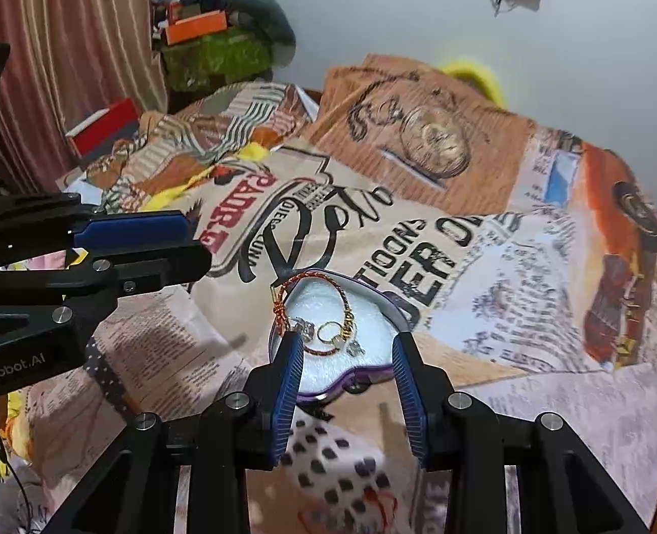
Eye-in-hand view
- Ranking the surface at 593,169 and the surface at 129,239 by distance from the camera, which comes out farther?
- The surface at 593,169.
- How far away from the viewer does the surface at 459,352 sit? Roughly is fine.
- 228 mm.
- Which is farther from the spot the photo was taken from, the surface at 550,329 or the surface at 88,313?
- The surface at 550,329.
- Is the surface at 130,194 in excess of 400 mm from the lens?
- Yes.
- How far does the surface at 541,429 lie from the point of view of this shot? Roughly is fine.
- 58 mm.
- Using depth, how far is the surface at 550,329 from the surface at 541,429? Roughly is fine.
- 205 mm.
